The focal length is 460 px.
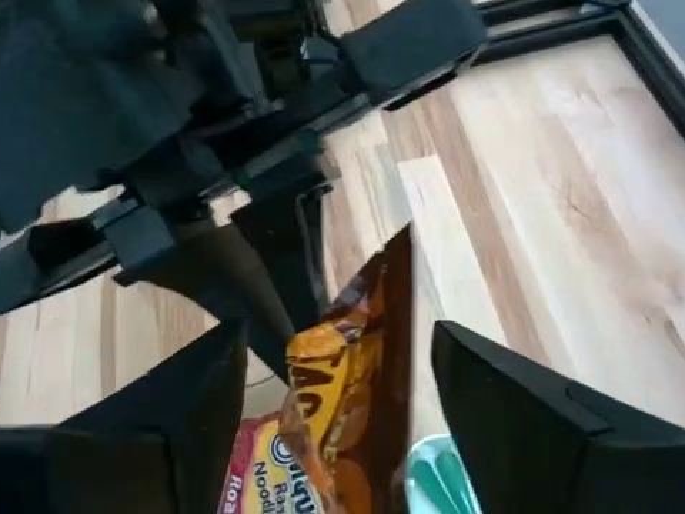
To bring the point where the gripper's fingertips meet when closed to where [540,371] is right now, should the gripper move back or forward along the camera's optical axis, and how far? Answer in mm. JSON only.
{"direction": "back", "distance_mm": 29}

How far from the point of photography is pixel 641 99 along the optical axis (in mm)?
504

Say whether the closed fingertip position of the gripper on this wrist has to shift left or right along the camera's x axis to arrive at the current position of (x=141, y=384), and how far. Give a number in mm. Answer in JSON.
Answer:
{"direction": "left", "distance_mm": 31}

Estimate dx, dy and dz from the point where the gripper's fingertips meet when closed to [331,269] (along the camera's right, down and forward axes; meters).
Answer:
(-0.011, -0.007, 0.339)

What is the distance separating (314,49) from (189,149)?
40.5 centimetres

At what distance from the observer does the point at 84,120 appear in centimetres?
8.5

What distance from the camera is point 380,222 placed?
1.535ft

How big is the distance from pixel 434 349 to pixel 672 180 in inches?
18.32

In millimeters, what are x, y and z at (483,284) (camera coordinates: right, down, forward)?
(126, 25, 433)

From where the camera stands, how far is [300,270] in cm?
15.2

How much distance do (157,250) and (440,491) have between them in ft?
0.974

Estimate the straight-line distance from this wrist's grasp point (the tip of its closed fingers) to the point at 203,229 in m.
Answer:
0.069

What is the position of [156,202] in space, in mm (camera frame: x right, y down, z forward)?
(-57, -17, 137)

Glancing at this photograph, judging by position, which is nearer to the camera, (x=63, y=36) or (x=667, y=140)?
(x=63, y=36)

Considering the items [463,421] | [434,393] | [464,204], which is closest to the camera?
[463,421]

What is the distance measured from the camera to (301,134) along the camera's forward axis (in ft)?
0.468

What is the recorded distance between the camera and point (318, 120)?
14.2 cm

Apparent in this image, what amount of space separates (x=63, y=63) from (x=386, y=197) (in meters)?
0.411

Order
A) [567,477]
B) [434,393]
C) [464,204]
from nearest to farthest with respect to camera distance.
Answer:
[567,477], [434,393], [464,204]

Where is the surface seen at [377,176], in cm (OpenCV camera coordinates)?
(3.5, -8.4, 49.2)

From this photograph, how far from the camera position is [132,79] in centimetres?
8.5

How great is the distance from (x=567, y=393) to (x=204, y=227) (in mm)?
117

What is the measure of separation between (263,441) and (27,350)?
0.974 ft

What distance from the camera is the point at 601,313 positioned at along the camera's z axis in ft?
1.357

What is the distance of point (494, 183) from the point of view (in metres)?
0.476

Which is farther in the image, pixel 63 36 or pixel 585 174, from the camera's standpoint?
pixel 585 174

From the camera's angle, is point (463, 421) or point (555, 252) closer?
point (463, 421)
